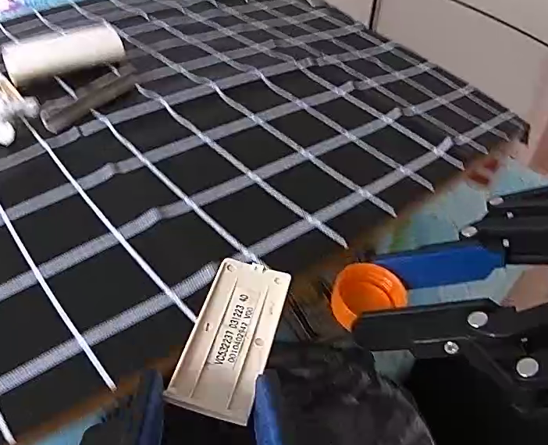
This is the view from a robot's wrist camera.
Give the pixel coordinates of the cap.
(368, 290)

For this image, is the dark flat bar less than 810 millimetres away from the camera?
yep

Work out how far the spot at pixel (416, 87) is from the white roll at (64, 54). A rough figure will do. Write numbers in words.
three hundred twenty-three millimetres

